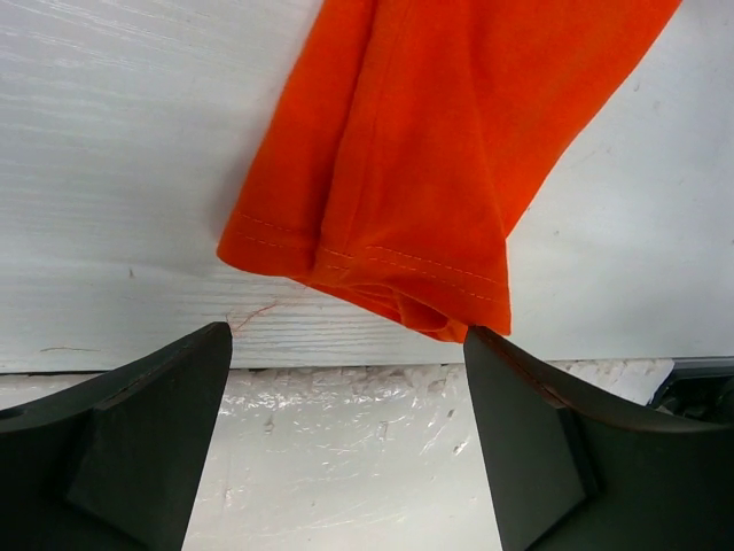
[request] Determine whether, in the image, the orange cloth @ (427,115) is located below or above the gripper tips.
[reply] above
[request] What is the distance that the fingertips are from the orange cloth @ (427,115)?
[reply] 3.1 in
